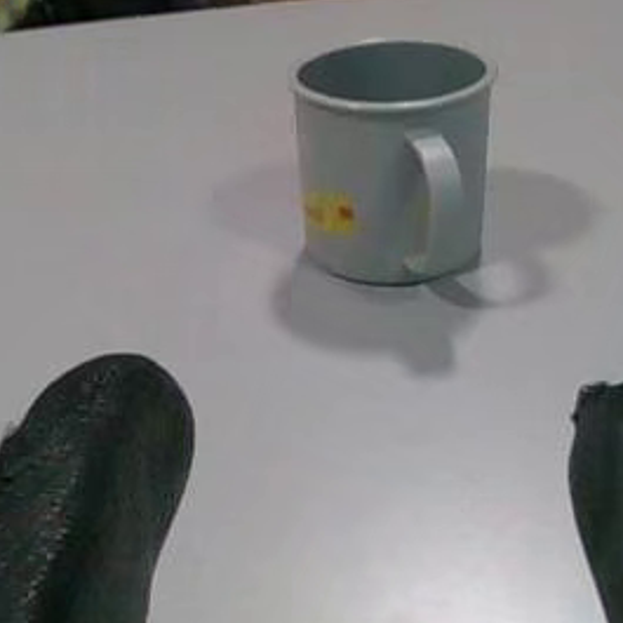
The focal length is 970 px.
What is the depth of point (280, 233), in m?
0.44
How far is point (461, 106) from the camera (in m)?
0.35
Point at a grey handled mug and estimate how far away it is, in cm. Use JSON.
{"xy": [393, 114], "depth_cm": 34.2}
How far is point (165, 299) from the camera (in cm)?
39.9
